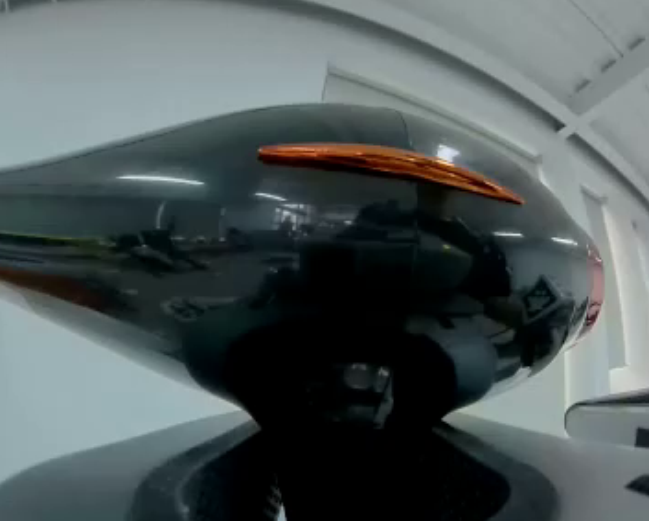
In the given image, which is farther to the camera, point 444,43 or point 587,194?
point 587,194

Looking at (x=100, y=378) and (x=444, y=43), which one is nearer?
(x=100, y=378)

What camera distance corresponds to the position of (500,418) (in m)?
1.002

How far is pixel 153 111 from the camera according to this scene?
0.759m

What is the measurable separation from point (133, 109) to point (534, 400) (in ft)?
6.874

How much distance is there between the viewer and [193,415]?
57.5 centimetres

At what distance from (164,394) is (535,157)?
230.3 centimetres

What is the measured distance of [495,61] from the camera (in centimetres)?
115.8

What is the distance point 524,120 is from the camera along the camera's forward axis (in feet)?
4.585

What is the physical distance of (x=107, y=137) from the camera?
0.693 m

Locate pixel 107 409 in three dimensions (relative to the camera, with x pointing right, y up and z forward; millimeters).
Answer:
(-519, -346, 516)

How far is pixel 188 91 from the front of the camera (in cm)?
81.3

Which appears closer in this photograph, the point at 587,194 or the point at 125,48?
the point at 125,48

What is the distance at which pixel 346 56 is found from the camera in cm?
115.2

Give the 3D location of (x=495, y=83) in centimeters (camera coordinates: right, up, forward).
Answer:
(95.2, 101.5, 126.9)

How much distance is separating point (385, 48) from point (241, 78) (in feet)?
2.433

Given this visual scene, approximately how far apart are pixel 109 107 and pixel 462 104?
1.617m

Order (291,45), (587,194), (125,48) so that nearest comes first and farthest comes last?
(125,48), (291,45), (587,194)

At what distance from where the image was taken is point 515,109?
1.355 metres

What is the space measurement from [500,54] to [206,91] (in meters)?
1.462

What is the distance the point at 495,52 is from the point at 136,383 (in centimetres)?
201.7

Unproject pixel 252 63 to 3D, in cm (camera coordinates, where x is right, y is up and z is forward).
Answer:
(-27.7, 74.8, 92.4)

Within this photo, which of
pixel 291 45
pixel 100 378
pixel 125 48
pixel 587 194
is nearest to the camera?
pixel 100 378
